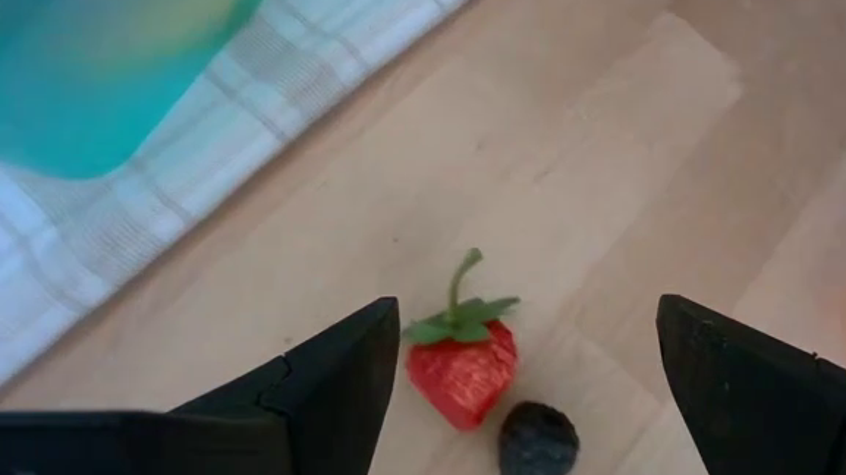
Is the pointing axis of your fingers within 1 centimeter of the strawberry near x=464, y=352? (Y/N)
N.

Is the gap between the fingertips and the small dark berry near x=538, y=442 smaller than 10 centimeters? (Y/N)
Y.

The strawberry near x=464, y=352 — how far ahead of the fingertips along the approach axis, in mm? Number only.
16

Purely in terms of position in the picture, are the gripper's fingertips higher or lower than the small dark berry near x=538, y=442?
Higher.

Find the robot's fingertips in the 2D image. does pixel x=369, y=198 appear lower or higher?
Higher.

